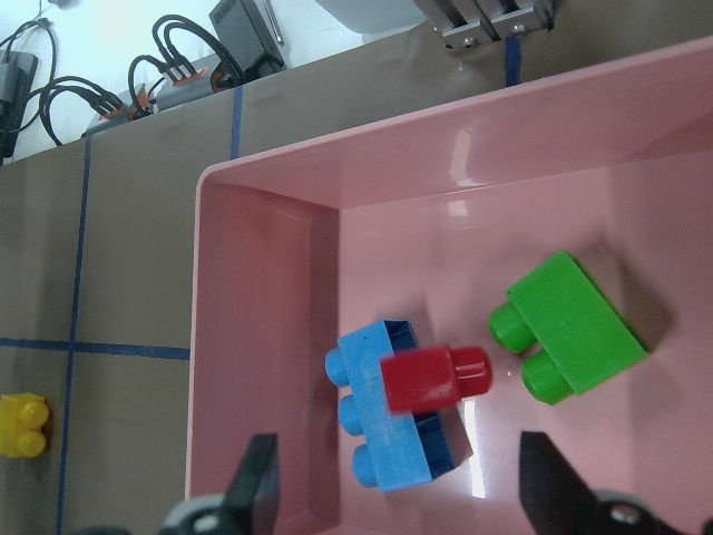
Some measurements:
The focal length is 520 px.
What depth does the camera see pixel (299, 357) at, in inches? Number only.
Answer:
15
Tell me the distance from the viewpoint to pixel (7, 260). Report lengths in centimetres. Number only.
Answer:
68
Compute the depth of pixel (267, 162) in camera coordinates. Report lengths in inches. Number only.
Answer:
12
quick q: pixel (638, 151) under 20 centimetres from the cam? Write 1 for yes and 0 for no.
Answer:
0
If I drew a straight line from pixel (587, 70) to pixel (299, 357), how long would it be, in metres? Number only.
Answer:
0.26
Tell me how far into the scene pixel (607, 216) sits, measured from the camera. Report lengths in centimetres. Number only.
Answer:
28
